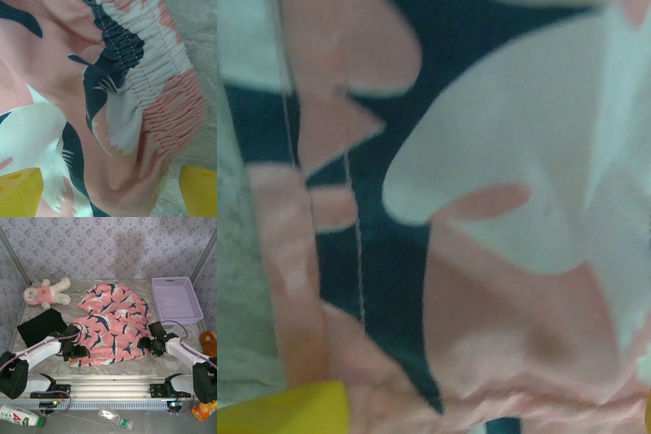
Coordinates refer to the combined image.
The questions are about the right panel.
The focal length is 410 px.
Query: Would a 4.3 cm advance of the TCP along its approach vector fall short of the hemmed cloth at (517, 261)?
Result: nope
